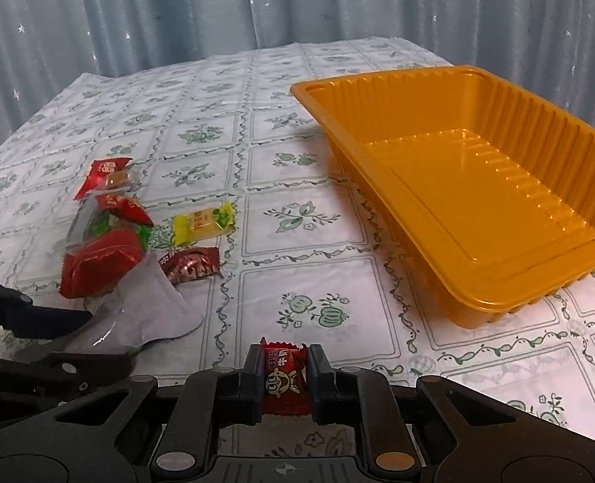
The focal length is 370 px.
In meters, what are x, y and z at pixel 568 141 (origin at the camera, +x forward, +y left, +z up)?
(0.244, -0.225, 0.086)

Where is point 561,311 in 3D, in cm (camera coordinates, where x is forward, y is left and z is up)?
(18.2, -15.9, -3.9)

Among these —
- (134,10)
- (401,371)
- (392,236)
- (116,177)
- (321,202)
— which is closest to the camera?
(401,371)

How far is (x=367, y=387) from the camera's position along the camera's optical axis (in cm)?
8.5

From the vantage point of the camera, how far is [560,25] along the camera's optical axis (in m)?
0.77

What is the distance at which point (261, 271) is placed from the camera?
23.5 centimetres

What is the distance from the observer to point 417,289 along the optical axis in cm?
21.0

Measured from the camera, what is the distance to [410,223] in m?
0.16

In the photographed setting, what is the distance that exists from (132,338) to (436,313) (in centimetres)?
17.0

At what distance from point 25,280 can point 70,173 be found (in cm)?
18.7

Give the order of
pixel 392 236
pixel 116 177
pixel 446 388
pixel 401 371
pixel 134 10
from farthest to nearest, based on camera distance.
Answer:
pixel 134 10, pixel 116 177, pixel 392 236, pixel 401 371, pixel 446 388

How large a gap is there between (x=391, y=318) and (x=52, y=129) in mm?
627

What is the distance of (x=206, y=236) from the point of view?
10.42 inches

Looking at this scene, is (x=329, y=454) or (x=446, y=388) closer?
(x=446, y=388)

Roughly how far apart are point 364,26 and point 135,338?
822mm

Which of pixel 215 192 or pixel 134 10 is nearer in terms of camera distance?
pixel 215 192

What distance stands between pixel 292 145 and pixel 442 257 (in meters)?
0.25

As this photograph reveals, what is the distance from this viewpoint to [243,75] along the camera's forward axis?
0.57 metres

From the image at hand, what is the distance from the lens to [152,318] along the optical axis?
20.2 centimetres

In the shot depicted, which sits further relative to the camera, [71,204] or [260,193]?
[71,204]

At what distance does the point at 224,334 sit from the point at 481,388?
13.9 cm

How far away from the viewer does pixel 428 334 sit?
187 millimetres

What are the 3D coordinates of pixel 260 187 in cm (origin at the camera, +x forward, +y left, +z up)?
(30.9, 3.1, 4.5)
